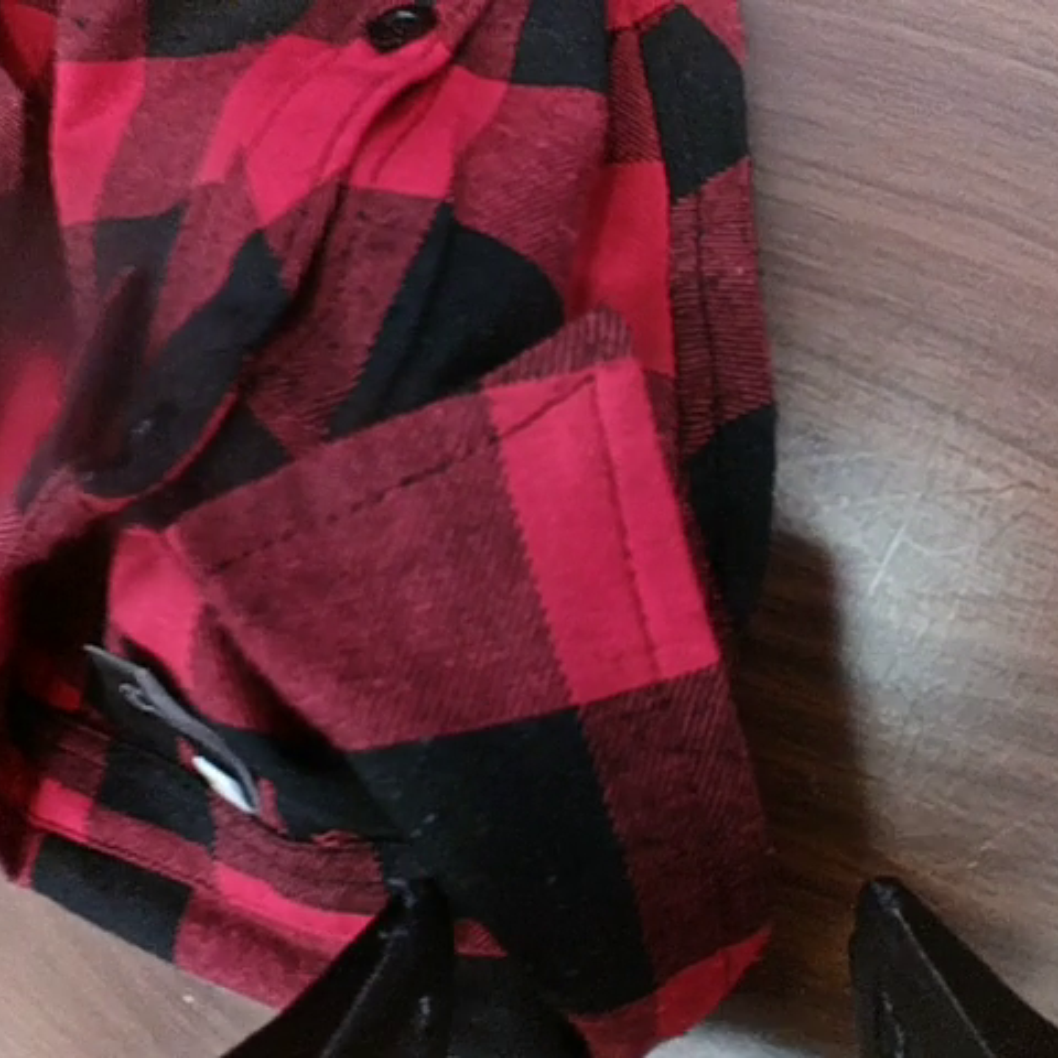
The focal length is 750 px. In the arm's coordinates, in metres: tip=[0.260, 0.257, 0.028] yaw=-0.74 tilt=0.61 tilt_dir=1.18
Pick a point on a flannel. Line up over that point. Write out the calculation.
Flannel: at (349, 395)
Going straight down, the gripper lands at: (653, 924)
Offset right in the picture ≈ -0.033 m
Offset up in the picture ≈ 0.070 m
Picture right, in the arm's axes = (cos(yaw), sin(yaw)) = (cos(-0.74), sin(-0.74)) = (0.738, -0.674)
Picture up, in the arm's axes = (-sin(yaw), cos(yaw)) = (0.674, 0.738)
Move = offset right × picture right + offset up × picture up = -0.033 × (0.738, -0.674) + 0.070 × (0.674, 0.738) = (0.023, 0.074) m
Goal = tip + move = (0.260, 0.257) + (0.023, 0.074) = (0.283, 0.331) m
Length of the move = √(0.023² + 0.074²) = 0.077 m
Already lined up (within 0.02 m)? 0.077 ≥ 0.02, so no
